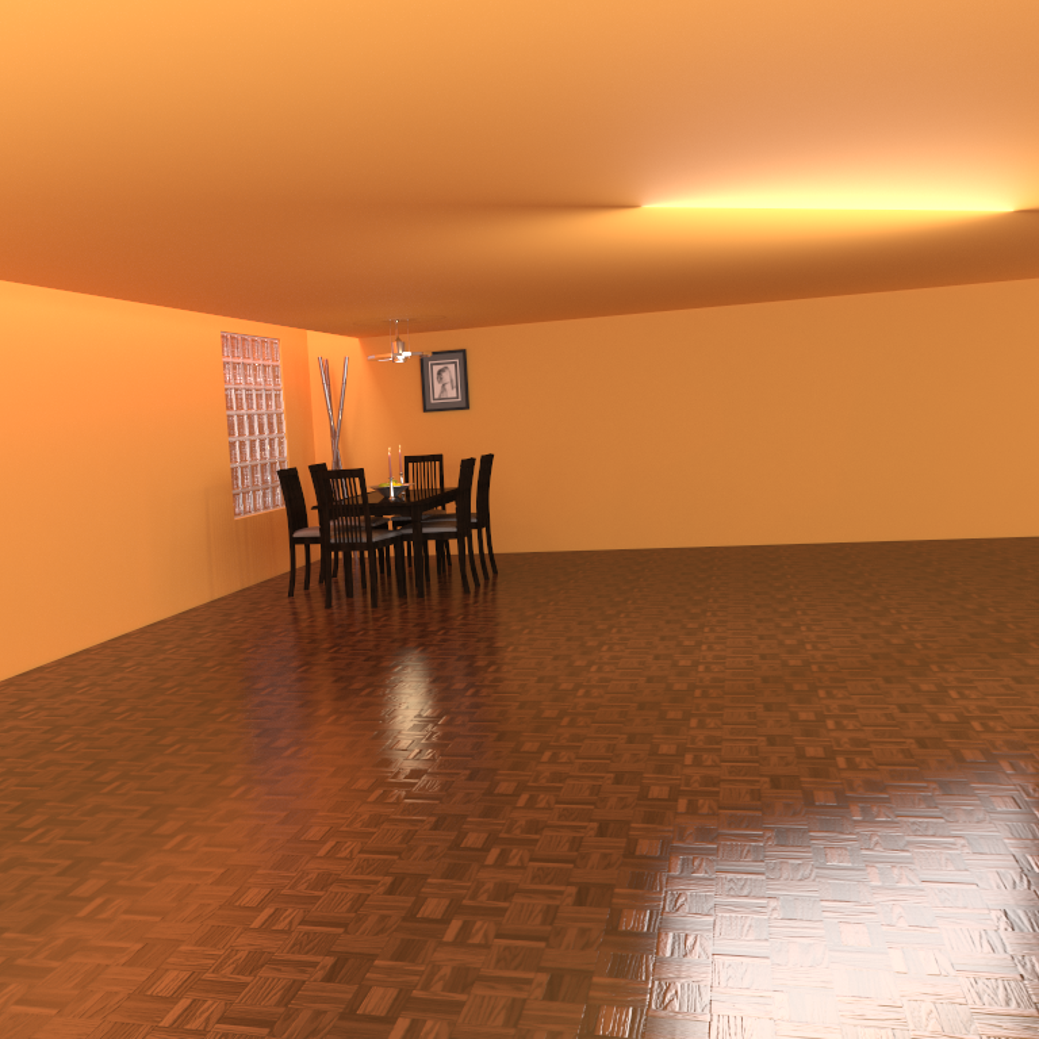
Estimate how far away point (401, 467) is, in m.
7.897
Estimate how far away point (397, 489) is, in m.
7.625
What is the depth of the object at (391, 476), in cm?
737.8
